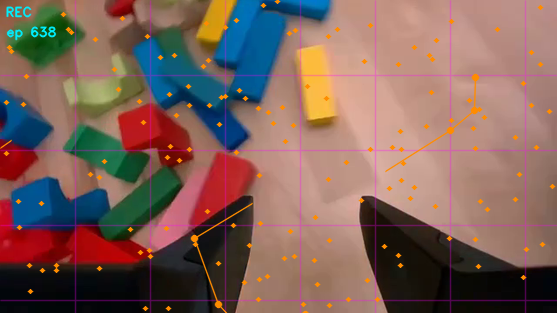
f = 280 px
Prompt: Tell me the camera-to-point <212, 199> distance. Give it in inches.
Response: approximately 8.4 inches

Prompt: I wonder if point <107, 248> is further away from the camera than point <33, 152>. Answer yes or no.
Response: no

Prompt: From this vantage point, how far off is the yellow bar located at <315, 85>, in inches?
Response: approximately 9.7 inches

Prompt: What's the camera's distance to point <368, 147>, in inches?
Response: approximately 9.4 inches

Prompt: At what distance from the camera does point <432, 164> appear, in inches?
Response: approximately 9.0 inches

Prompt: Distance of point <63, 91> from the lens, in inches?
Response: approximately 11.8 inches

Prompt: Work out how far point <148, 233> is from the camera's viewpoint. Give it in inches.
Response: approximately 9.5 inches

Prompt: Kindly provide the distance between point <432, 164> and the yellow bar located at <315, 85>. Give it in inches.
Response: approximately 4.6 inches

